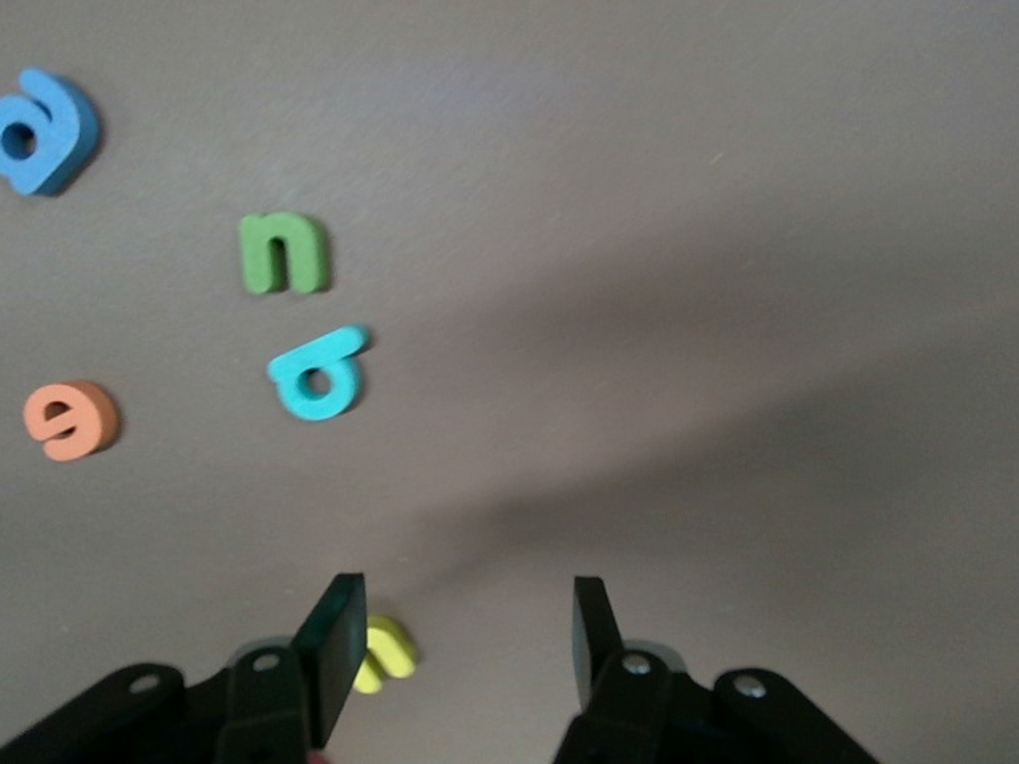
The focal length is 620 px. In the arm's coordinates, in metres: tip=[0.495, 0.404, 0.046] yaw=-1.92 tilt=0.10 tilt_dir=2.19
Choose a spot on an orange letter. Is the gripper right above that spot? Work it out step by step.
Orange letter: pixel (72, 414)
Going straight down, the gripper lands at: (489, 528)
Error right in the picture ≈ -0.135 m
Error up in the picture ≈ 0.043 m
Picture right, in the arm's axes = (cos(yaw), sin(yaw)) = (cos(-1.92), sin(-1.92)) = (-0.342, -0.940)
Picture up, in the arm's axes = (-sin(yaw), cos(yaw)) = (0.940, -0.342)
Move = error right × picture right + error up × picture up = -0.135 × (-0.342, -0.940) + 0.043 × (0.940, -0.342) = (0.087, 0.112) m
Target = tip + move = (0.495, 0.404) + (0.087, 0.112) = (0.582, 0.516) m
Length of the move = √(0.087² + 0.112²) = 0.142 m
Lined up (within 0.02 m)? 0.142 ≥ 0.02, so no
